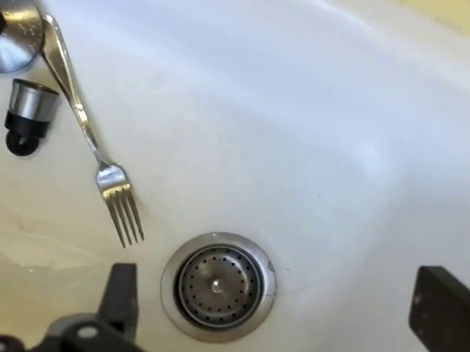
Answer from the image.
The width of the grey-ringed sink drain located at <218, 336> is 11.2cm.
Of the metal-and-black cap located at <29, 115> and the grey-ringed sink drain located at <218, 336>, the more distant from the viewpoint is the grey-ringed sink drain.
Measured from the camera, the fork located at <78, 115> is 45.2cm away.
